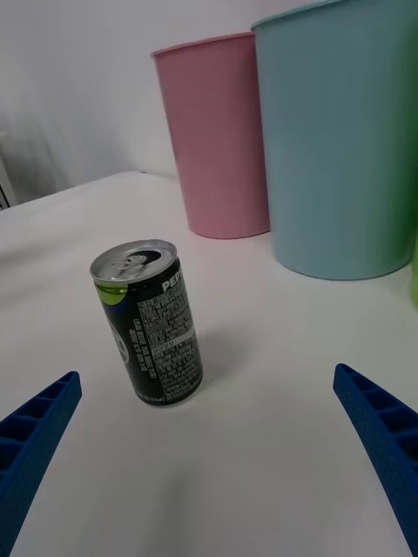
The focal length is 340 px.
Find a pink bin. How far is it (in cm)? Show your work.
Location: (211, 101)
Endpoints: (202, 41), (235, 236)
Span in pixels = √((235 - 202)² + (236 - 41)²) = 198 px
True span ≈ 21.7 cm
Depth = focal length × true span / span in pixels = 340 × 21.7 / 198 = 37.3 cm
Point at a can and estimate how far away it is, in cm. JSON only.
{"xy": [144, 297], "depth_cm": 19.0}
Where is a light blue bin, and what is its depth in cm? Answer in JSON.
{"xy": [340, 103], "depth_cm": 25.5}
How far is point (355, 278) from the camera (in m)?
0.330
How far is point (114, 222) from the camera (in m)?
0.588
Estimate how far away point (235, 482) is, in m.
0.185
